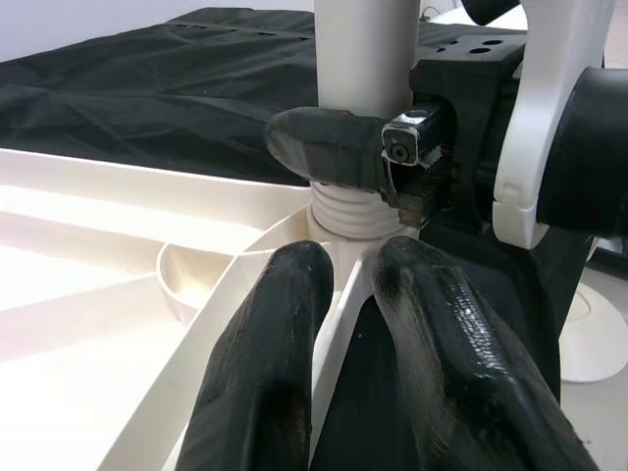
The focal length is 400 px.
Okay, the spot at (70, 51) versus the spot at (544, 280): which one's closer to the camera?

the spot at (544, 280)

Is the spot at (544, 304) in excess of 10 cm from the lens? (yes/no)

yes

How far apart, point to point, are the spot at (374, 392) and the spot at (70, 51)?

50.7 cm

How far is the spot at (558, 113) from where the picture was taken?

9.6 cm

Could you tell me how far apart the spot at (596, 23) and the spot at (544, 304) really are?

13.2 cm

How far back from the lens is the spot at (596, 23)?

9.2 cm

